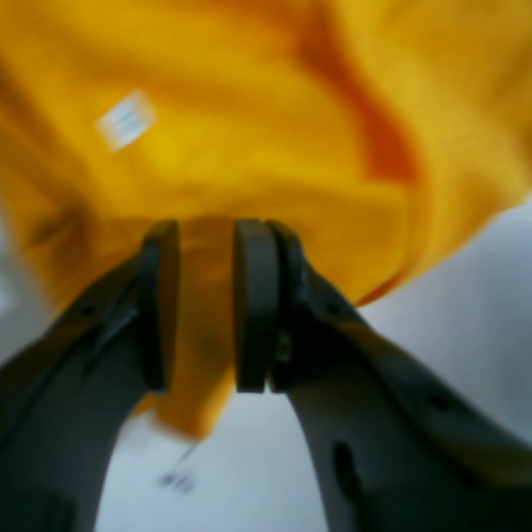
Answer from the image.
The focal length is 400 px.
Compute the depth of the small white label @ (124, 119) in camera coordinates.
approximately 136 millimeters

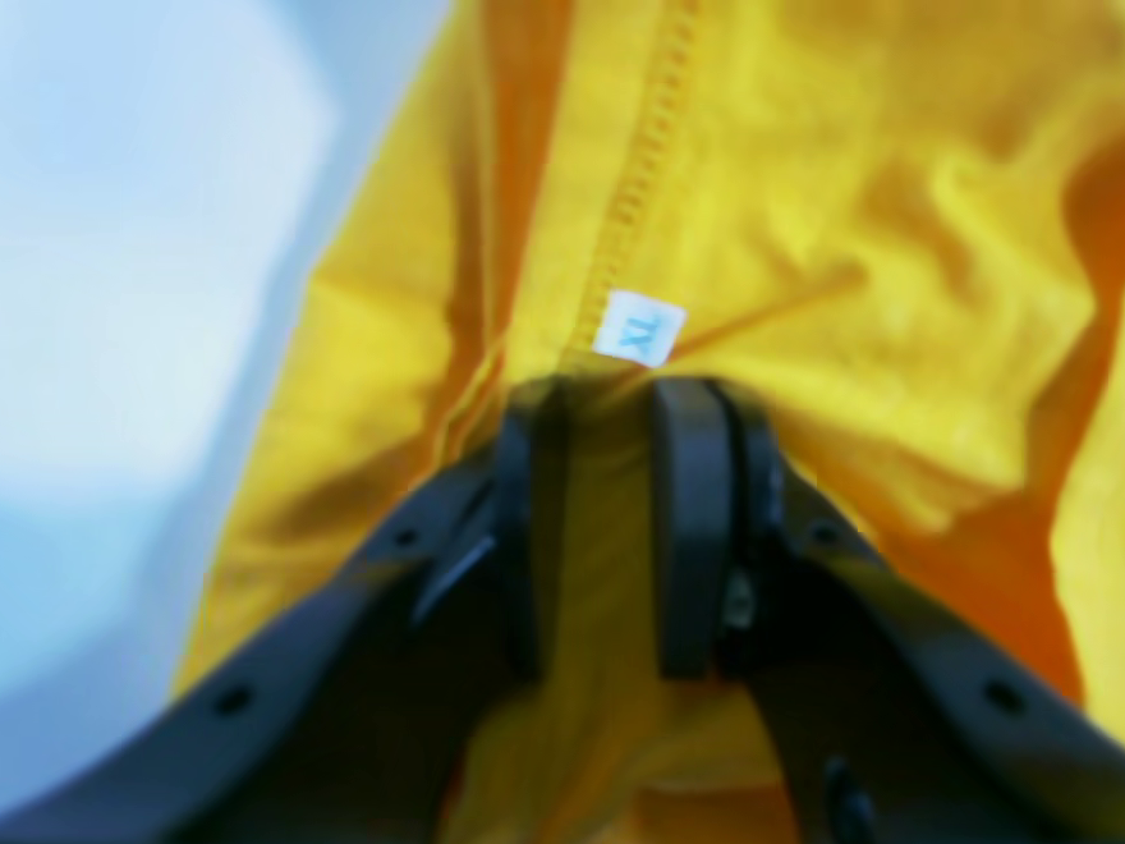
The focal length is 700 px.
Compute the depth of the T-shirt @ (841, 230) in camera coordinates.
approximately 119 millimeters

